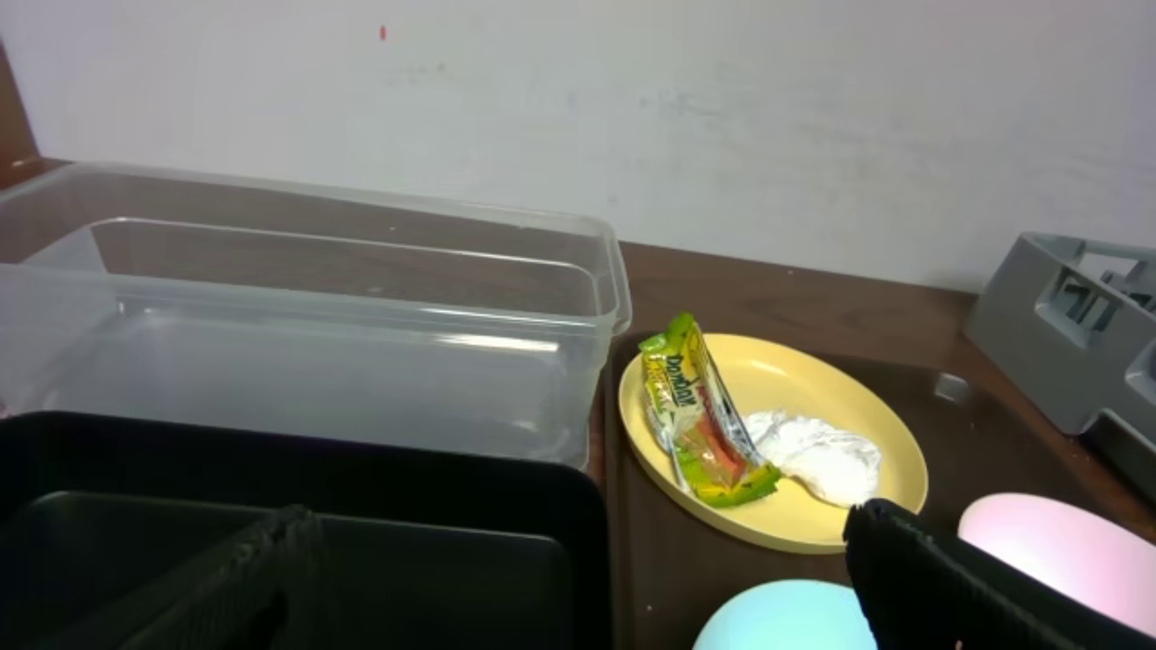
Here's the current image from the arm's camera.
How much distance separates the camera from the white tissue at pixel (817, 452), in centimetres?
33.0
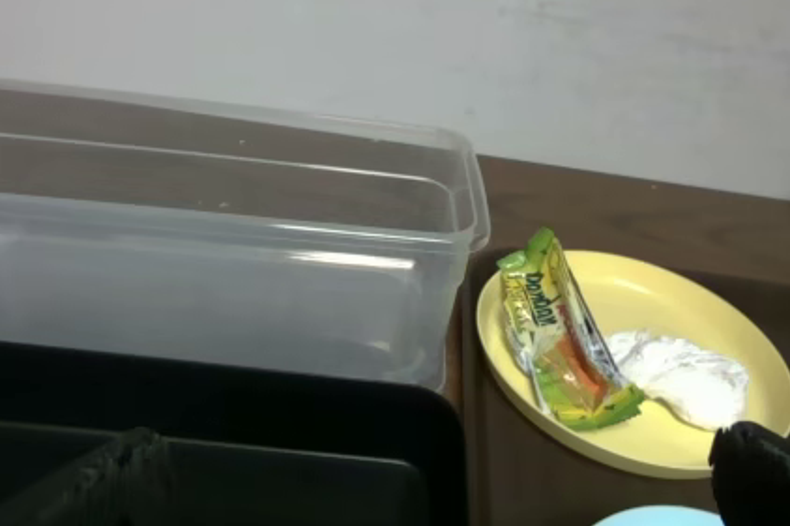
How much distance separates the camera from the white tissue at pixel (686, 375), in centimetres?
32.9
